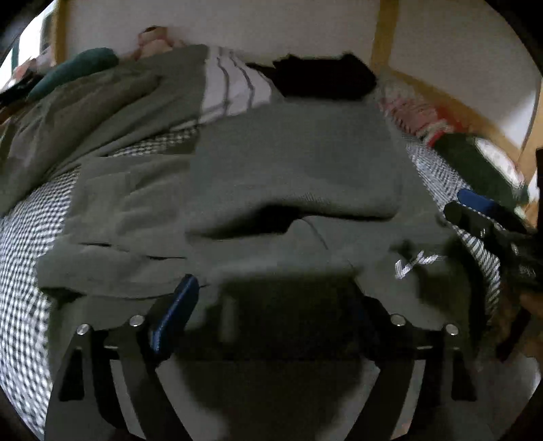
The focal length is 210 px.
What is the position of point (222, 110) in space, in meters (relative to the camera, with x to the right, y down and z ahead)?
(-0.096, -0.232, 0.371)

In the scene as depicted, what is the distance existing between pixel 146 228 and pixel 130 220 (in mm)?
21

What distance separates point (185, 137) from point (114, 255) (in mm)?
261

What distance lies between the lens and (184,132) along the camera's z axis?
34.9cm

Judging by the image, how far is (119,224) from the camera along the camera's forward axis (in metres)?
0.172

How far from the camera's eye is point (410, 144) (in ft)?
1.568

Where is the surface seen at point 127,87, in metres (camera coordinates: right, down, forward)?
(-0.293, -0.285, 0.283)

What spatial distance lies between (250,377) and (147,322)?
0.295 ft

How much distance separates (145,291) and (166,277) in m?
0.024

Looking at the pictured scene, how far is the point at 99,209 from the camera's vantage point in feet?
0.594

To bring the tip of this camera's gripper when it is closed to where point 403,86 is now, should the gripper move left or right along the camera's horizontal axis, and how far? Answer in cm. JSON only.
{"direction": "right", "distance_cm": 60.1}

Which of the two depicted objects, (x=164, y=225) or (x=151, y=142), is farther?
(x=151, y=142)

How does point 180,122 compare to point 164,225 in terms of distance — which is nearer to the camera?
point 164,225

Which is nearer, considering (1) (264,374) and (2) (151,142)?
(1) (264,374)

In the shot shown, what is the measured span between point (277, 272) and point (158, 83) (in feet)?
1.457

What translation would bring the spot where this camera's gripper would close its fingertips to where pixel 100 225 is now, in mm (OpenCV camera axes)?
(-178, -35, 38)

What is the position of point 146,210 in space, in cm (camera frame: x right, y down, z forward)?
(-12.6, -1.5, 18.8)

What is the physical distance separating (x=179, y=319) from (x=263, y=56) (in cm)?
115.7

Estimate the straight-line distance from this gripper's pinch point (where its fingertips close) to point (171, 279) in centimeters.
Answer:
8.9

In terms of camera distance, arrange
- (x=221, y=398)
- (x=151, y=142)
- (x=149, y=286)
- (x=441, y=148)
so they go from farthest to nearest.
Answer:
(x=441, y=148) → (x=151, y=142) → (x=149, y=286) → (x=221, y=398)

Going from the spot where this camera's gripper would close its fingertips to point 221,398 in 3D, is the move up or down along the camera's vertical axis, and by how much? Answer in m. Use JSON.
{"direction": "down", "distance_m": 0.082}

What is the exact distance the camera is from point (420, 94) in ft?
2.058

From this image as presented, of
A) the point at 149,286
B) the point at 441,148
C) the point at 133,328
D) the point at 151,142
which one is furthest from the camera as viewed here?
the point at 441,148

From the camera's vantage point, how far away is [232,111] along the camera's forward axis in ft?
1.253

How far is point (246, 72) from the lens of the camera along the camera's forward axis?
0.427 m

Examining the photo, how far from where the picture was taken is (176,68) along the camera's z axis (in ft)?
1.216

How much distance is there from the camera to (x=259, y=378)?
4.47 inches
